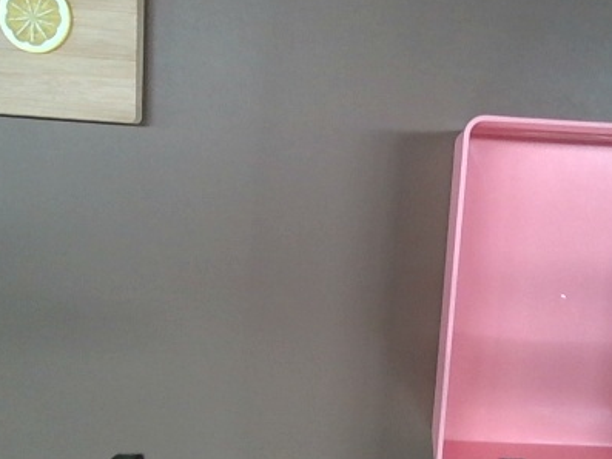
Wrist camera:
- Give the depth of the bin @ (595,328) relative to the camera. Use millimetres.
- 542 mm
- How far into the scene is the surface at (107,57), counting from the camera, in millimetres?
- 534 mm
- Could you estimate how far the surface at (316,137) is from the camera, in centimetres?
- 54.1 cm
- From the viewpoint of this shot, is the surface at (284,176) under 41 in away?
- yes
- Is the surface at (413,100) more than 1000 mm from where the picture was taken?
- no
